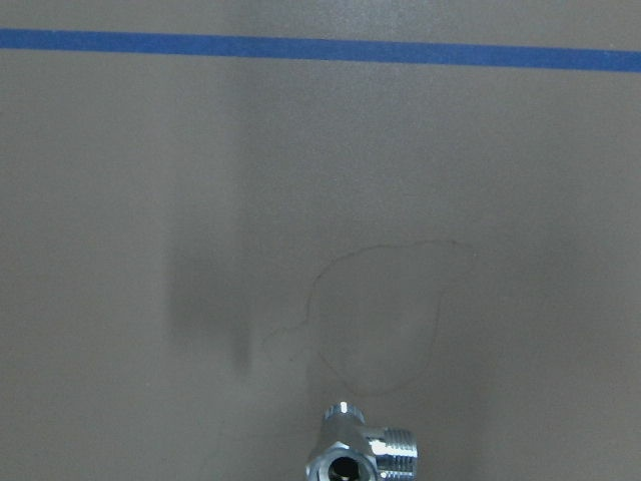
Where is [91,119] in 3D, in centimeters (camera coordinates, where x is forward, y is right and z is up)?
(22.8, -11.3, 5.9)

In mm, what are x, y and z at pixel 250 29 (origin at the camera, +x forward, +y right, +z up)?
(227, -34, 103)

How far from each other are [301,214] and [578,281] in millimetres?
134

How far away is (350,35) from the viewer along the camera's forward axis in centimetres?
22.5

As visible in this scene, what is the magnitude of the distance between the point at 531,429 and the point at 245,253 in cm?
15.8

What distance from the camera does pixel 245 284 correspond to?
0.731 feet

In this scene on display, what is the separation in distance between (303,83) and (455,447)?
0.188 m

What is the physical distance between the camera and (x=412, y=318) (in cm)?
21.9

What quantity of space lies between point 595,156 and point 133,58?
0.751 feet

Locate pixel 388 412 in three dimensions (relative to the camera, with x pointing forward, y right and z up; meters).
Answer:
(0.218, 0.032, -0.082)

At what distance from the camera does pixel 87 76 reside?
22.9 centimetres

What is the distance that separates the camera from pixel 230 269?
0.732 feet

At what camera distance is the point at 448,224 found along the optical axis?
0.220m

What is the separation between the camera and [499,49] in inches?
8.75

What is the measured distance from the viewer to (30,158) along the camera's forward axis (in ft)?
0.749

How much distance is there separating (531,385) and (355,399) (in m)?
0.083

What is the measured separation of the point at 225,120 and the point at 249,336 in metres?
0.105

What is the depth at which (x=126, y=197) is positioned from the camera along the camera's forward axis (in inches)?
8.90
